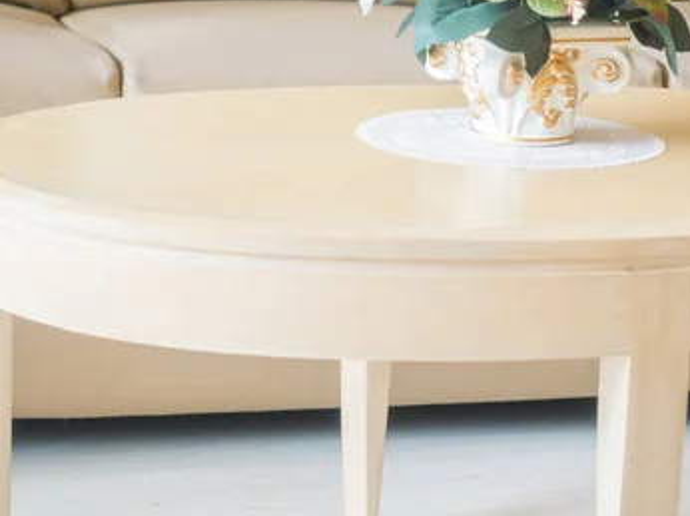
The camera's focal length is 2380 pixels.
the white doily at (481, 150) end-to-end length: 0.8 feet
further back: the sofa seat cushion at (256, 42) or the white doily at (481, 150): the sofa seat cushion
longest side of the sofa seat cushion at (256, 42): 2.1 feet
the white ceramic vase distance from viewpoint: 6.6 feet
